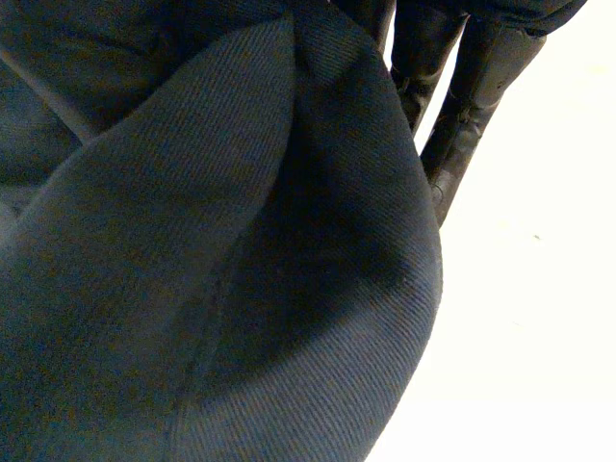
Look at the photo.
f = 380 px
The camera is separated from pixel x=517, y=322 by 47.9 centimeters.
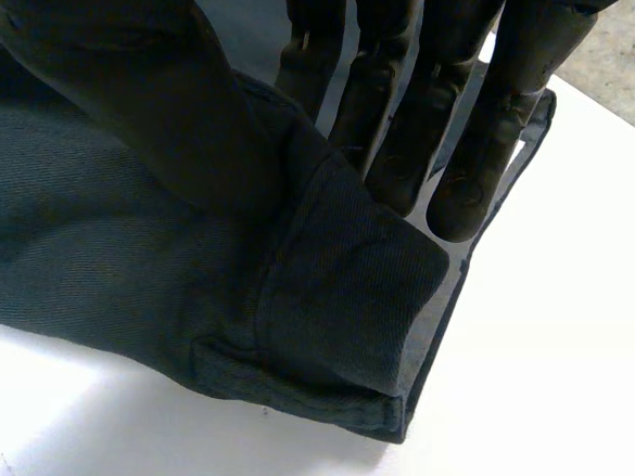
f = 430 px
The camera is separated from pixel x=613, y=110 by 56.7 centimeters.
